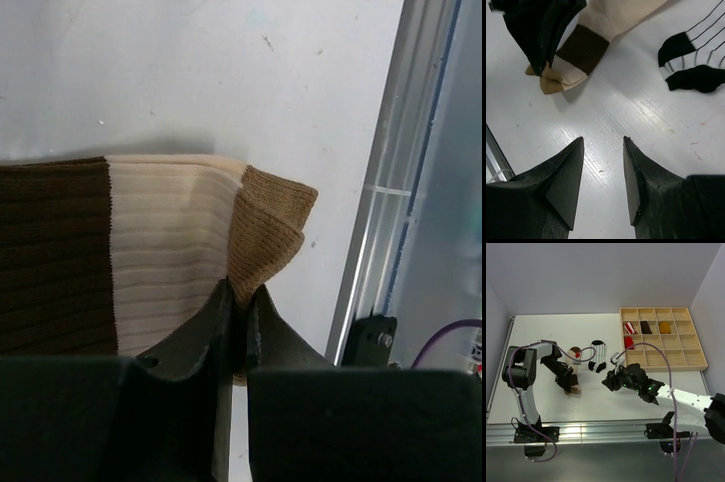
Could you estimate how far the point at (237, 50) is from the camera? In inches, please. 6.4 inches
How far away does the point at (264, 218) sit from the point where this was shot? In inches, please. 5.0 inches
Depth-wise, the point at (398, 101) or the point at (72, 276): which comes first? the point at (72, 276)
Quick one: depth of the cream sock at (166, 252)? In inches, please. 5.6 inches
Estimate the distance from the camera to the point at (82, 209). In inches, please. 4.9 inches
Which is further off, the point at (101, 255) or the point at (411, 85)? the point at (411, 85)
